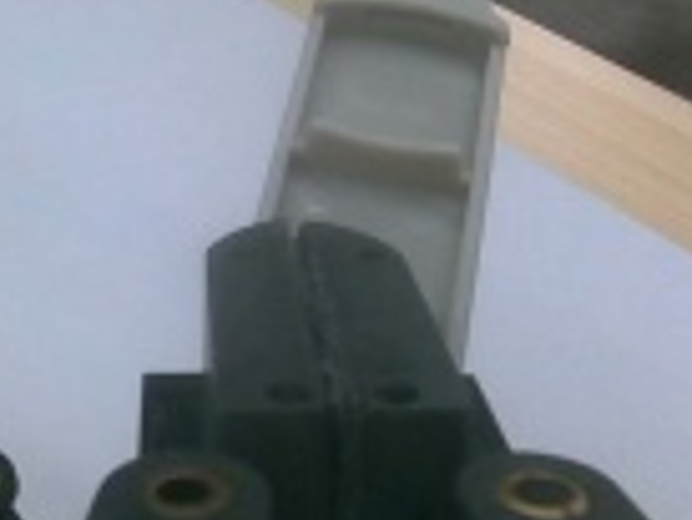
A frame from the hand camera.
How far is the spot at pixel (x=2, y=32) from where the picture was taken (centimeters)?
It's about 35.3 cm away.

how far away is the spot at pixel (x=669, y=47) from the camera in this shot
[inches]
It's 67.3 in away.

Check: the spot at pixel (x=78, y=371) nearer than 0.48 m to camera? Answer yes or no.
Yes.

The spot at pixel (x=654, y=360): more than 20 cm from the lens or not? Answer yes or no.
Yes.

